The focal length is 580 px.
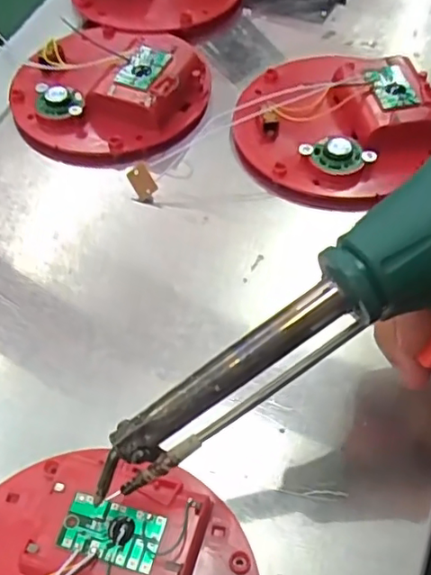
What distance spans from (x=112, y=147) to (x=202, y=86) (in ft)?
0.228

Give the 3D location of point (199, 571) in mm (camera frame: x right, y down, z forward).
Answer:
(-6, 107, 204)

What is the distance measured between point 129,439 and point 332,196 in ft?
0.669

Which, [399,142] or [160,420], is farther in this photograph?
[399,142]

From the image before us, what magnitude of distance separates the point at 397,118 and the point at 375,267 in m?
0.199

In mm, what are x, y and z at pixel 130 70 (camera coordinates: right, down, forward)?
(-51, -123, 373)

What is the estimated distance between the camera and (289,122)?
35.3 centimetres

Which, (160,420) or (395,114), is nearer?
(160,420)

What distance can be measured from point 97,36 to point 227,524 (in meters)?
0.346

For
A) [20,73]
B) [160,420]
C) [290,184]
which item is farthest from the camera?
[20,73]

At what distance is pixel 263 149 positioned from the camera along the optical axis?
354 millimetres

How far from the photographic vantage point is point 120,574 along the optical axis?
18.6 centimetres

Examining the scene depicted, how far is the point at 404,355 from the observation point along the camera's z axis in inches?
8.48

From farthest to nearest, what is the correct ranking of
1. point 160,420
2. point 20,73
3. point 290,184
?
point 20,73, point 290,184, point 160,420

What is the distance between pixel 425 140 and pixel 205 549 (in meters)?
0.254

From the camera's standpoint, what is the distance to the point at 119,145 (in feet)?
1.160

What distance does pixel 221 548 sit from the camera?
0.208 meters

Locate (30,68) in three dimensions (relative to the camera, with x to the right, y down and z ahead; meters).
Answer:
(-0.116, -0.132, 0.393)

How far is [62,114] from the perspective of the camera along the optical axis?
36.5 cm

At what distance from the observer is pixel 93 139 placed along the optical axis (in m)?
0.366

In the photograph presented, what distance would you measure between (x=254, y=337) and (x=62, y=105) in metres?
0.245

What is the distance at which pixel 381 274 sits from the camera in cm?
17.1
